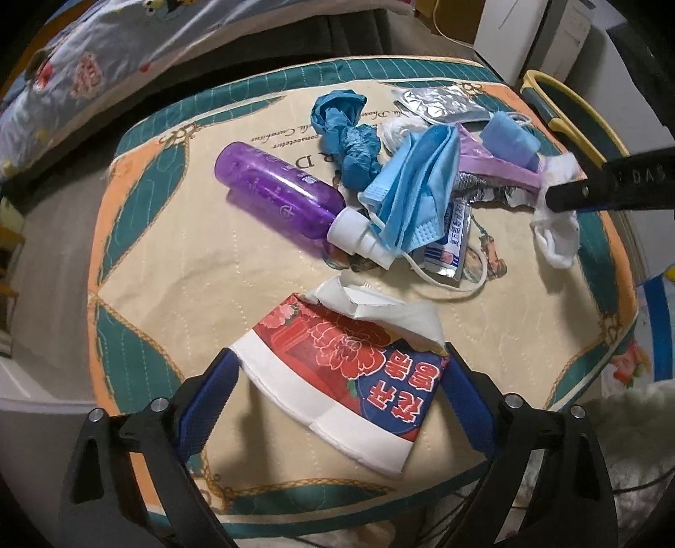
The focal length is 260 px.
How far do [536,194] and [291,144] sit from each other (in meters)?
0.196

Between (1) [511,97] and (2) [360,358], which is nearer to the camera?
(2) [360,358]

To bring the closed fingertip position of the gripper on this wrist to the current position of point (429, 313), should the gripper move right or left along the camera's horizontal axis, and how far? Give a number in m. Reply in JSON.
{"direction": "right", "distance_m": 0.040}

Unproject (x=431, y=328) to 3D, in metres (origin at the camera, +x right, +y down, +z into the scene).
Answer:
(0.041, 0.021, 0.106)

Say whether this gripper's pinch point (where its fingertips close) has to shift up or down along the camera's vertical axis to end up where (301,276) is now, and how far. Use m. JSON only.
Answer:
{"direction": "up", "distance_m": 0.036}

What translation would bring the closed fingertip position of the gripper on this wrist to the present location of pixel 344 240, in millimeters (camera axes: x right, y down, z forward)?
(4, -54, 3)

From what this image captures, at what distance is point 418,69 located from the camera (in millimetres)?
223

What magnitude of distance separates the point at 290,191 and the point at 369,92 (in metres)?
0.163

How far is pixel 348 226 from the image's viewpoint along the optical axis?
0.427 ft

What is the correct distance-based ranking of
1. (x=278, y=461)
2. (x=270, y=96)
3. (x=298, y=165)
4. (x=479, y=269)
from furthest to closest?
(x=270, y=96) > (x=298, y=165) > (x=479, y=269) > (x=278, y=461)

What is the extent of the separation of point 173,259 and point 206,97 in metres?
0.184

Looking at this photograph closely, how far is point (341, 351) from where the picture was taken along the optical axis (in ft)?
0.372

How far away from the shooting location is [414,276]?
0.144 m

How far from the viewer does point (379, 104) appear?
19.7 centimetres

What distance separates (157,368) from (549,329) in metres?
0.251

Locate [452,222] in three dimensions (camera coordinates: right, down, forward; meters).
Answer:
(0.069, -0.034, 0.144)

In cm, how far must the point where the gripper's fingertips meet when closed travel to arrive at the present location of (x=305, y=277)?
4.2

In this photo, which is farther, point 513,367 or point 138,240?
point 138,240

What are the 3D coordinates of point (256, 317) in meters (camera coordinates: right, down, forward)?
(-0.044, 0.021, 0.136)

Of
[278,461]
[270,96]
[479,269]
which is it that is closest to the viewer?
[278,461]

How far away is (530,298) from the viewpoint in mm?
136

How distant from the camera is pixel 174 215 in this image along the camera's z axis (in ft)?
0.524

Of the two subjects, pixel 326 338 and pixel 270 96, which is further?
pixel 270 96

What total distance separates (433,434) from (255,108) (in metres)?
0.289

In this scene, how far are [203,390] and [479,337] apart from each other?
13.9 cm

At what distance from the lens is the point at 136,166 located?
0.593 feet

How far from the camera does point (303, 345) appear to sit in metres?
0.116
